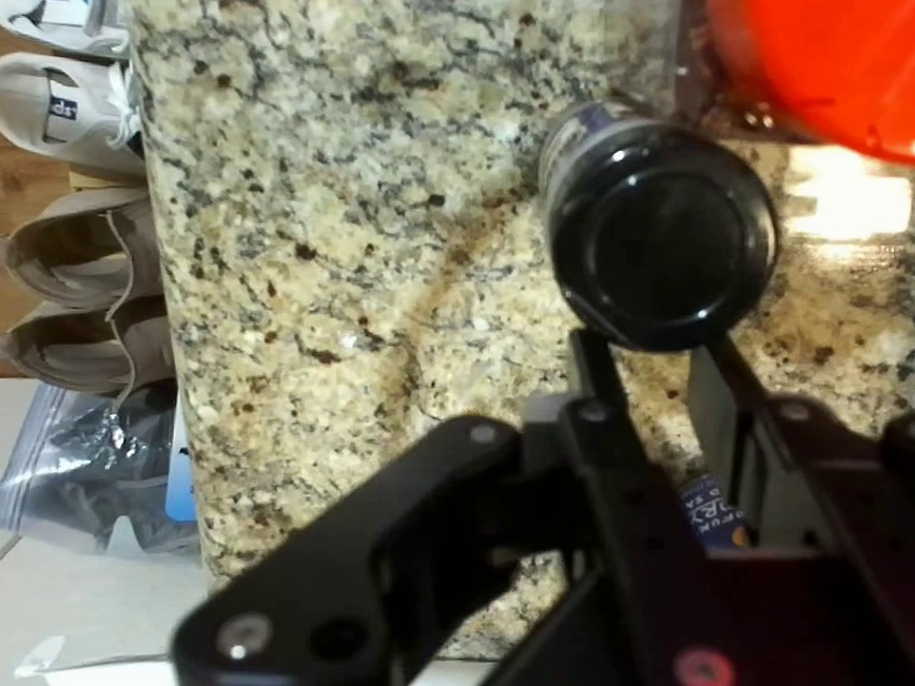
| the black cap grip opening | 4.3 centimetres. |
